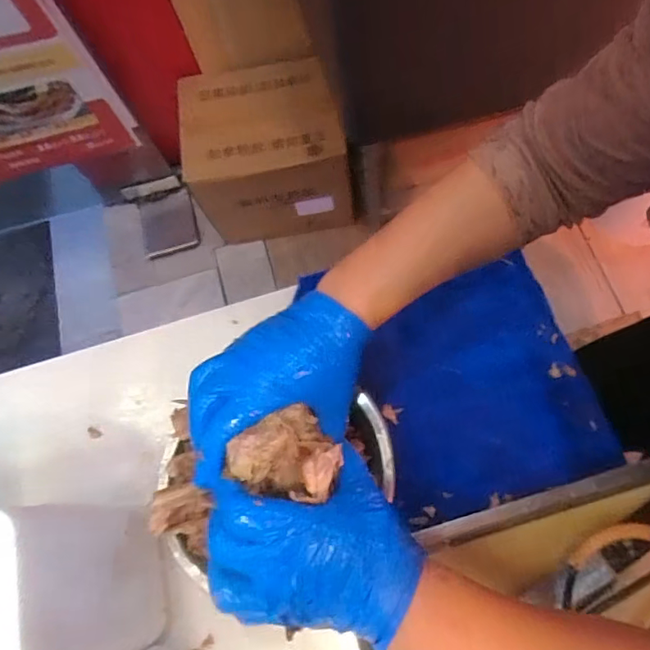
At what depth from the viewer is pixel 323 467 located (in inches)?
13.09

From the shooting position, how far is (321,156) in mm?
1127

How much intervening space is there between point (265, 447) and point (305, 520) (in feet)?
0.162

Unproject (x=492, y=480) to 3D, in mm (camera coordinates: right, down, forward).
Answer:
(166, 151, 486)

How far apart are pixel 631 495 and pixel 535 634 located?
213 mm

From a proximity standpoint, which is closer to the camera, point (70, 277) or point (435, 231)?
point (435, 231)

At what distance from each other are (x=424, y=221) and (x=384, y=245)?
0.035m

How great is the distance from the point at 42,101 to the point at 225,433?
1152 millimetres

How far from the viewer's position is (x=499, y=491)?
0.481 meters

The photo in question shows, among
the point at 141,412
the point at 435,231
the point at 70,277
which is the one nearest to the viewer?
the point at 435,231

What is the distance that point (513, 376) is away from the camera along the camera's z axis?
0.519 metres

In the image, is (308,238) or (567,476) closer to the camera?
(567,476)

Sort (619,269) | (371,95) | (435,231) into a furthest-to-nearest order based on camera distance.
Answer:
(619,269) → (371,95) → (435,231)

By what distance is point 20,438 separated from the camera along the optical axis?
1.819ft

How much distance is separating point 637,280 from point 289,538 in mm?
1264

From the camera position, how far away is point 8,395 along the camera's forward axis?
57.0 centimetres

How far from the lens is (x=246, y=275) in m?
1.487

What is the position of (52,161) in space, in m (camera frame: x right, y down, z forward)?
(-0.680, -0.420, 1.330)

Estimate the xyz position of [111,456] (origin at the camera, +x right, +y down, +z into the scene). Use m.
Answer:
(-0.209, 0.129, 0.540)

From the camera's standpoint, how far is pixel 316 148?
3.721 ft

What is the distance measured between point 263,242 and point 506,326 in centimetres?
102.1

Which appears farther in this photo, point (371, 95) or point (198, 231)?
point (198, 231)

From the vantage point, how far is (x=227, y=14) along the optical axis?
1184 millimetres
